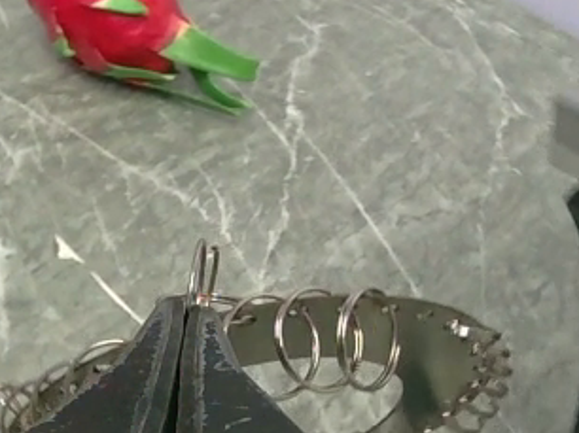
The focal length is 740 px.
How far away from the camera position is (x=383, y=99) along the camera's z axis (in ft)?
2.121

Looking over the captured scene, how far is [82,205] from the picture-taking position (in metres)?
0.479

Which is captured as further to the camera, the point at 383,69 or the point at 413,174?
the point at 383,69

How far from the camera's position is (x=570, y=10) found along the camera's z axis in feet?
2.786

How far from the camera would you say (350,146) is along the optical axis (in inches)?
23.22

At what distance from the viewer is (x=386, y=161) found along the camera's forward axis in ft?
1.925

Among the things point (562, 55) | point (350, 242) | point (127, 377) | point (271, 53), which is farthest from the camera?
point (562, 55)

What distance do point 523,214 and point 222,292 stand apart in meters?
0.255

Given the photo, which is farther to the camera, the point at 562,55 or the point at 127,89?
the point at 562,55

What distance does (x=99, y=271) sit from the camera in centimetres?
44.5

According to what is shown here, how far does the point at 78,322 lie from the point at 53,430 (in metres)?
0.350

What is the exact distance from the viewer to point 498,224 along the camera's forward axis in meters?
0.566

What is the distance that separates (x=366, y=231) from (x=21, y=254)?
9.17 inches

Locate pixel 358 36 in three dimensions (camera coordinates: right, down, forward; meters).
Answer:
(0.064, -0.168, 0.709)

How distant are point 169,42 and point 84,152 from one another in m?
0.102

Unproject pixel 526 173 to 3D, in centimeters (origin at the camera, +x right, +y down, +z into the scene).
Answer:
(19.0, -3.5, 61.9)

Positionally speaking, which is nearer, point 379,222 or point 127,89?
point 379,222

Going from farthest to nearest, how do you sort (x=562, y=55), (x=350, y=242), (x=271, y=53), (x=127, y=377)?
(x=562, y=55), (x=271, y=53), (x=350, y=242), (x=127, y=377)

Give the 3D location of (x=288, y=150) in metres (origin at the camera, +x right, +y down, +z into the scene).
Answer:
(-0.002, -0.050, 0.568)

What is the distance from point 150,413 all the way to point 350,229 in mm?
439

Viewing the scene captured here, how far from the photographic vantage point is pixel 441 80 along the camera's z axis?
68.7 centimetres

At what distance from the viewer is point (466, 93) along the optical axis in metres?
0.681

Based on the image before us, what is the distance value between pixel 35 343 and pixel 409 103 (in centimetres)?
38.8
